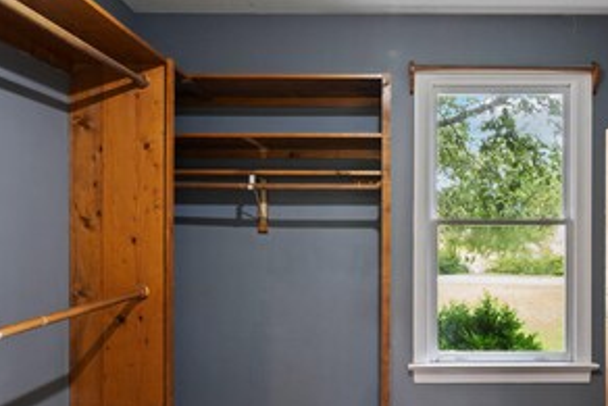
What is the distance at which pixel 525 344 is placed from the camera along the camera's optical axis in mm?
3218

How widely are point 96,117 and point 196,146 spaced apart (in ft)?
2.06

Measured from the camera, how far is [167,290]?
2.73m

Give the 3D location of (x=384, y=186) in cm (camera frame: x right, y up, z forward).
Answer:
(38, 7, 279)

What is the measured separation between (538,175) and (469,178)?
1.24 feet

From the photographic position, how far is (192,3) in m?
3.28

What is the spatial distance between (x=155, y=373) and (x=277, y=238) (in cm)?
97

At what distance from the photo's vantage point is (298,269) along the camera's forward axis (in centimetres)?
332

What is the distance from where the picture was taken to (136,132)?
108 inches

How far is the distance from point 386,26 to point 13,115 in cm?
185

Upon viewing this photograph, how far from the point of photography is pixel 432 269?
325cm

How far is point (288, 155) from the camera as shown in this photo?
327 cm

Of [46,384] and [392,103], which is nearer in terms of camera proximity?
[46,384]

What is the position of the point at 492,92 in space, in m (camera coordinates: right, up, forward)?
(1.04, 0.60, 3.26)

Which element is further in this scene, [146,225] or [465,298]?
[465,298]

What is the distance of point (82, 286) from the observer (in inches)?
108

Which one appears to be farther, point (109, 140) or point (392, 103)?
point (392, 103)

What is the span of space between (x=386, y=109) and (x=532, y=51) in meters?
1.01

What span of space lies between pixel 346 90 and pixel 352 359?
142 cm

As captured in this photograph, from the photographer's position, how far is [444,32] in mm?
3247

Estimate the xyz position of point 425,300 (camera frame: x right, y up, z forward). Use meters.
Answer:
(0.67, -0.53, 3.24)
